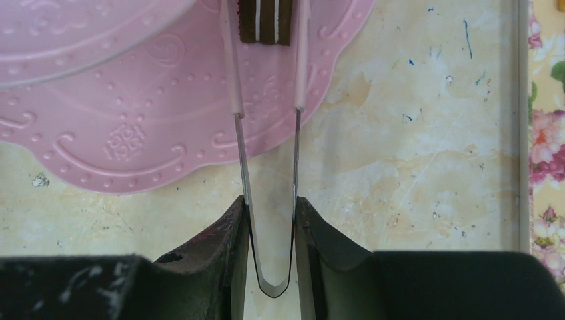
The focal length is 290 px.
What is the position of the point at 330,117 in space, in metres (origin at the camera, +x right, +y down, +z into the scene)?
(0.029, -0.027, 0.174)

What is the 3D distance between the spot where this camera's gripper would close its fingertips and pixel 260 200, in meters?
0.02

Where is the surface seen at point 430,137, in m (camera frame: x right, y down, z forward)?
(0.090, -0.015, 0.174)

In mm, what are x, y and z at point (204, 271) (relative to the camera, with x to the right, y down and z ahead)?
(-15, 21, 55)

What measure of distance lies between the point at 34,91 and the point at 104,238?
9.5 cm

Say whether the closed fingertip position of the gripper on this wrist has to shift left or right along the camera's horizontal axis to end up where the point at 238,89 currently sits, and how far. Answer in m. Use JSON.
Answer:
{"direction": "left", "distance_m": 0.022}

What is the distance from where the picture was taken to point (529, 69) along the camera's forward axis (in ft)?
0.56

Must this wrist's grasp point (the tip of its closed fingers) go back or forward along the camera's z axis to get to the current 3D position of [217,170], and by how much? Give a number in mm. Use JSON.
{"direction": "forward", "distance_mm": 23}

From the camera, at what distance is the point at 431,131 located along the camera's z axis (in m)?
0.17

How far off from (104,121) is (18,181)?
0.209 ft

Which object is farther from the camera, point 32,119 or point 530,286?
point 32,119

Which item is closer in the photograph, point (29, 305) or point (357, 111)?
point (29, 305)

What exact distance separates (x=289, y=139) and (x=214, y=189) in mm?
54

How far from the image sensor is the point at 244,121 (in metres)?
0.17

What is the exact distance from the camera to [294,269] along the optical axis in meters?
0.17

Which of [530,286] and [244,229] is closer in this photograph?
[530,286]

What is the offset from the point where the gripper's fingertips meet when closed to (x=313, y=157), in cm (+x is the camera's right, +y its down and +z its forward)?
(2.2, -2.3, 2.4)

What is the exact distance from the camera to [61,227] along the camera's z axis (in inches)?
6.65

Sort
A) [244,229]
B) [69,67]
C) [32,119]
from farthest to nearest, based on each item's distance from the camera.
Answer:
[32,119] > [244,229] > [69,67]

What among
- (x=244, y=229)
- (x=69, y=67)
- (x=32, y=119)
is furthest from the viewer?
(x=32, y=119)

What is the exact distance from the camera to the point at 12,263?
1.29 inches

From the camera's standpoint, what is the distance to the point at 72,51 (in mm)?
65

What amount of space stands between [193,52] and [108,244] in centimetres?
12.4

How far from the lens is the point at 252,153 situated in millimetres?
168

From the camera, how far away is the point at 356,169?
0.568ft

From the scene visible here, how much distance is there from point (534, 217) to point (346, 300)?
184mm
